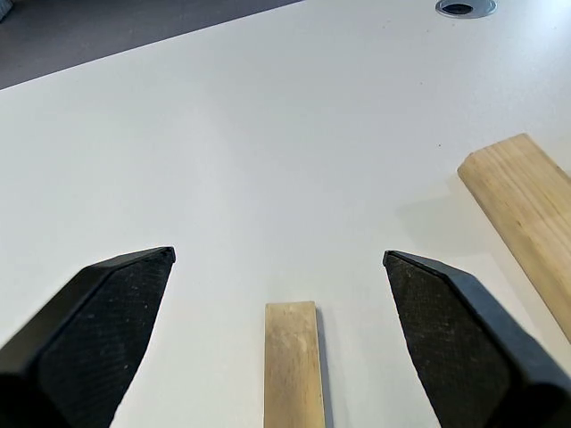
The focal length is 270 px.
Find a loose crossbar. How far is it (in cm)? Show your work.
Pixel: (292, 362)
Edges: (265, 364), (319, 364)
Size in the image = 319 - 265 = 54 px
True size: about 2.5 cm
Depth = focal length * true size / size in the image = 270 * 2.5 / 54 = 12.5 cm
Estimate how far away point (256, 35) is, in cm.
32.9
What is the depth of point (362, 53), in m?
0.268
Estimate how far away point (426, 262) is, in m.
0.078
